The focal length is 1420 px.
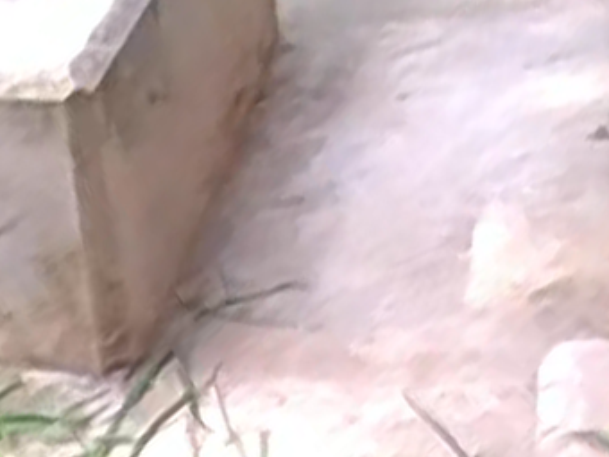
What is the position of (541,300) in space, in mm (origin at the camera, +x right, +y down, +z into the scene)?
(225, 68, 1340)

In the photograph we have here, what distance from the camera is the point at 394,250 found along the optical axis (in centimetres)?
144.3

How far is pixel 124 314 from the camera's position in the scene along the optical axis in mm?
1232

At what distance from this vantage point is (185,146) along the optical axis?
54.45 inches

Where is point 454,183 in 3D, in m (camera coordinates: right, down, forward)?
(0.162, -0.048, 1.536)

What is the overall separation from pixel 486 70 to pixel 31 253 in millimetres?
749

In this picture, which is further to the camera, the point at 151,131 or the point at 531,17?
the point at 531,17

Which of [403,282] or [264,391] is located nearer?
[264,391]

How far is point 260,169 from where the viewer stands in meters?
1.562

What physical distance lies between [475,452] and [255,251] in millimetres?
387

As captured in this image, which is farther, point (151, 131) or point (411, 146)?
point (411, 146)

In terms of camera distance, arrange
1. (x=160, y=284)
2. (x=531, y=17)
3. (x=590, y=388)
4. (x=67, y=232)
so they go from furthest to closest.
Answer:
(x=531, y=17) → (x=160, y=284) → (x=67, y=232) → (x=590, y=388)

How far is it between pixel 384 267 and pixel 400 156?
8.21 inches

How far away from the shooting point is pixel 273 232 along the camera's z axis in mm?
1469

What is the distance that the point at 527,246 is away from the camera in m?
1.398

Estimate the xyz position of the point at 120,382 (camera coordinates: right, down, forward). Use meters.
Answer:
(-0.163, 0.137, 1.251)

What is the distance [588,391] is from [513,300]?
0.616 meters

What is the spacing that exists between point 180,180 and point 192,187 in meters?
0.060

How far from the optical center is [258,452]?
1.176m

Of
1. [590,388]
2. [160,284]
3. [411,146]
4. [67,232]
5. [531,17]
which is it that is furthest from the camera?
[531,17]

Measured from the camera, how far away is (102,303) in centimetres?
120.1

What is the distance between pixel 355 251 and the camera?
144.1 centimetres

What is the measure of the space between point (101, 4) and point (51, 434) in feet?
1.196
